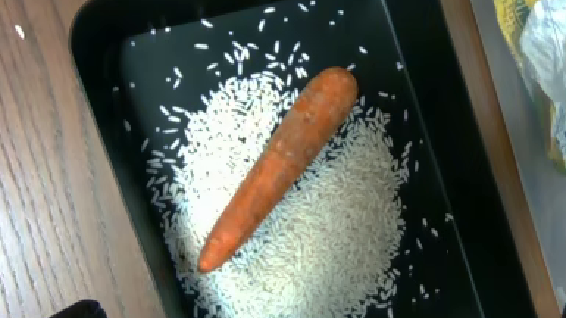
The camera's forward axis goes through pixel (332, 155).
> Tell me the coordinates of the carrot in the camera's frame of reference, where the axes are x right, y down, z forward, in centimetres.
(-0.9, -1.9, 25.0)
